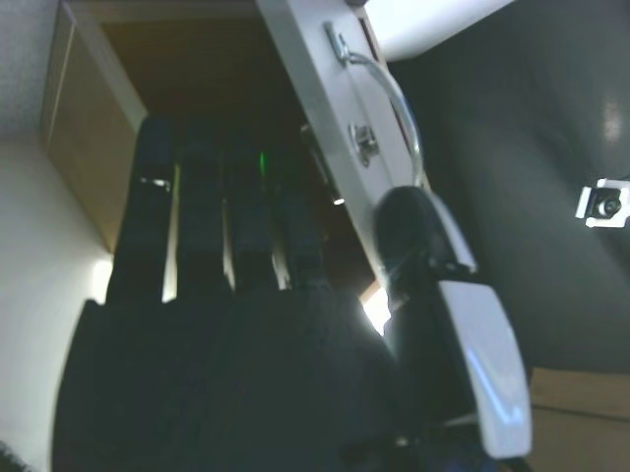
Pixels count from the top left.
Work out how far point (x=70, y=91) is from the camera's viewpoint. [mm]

190mm

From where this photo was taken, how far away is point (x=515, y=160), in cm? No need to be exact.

73cm

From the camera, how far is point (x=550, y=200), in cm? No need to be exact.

72cm

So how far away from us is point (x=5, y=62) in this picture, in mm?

168mm

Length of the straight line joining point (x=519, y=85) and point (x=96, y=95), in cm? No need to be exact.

78cm

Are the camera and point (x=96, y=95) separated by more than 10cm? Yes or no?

yes

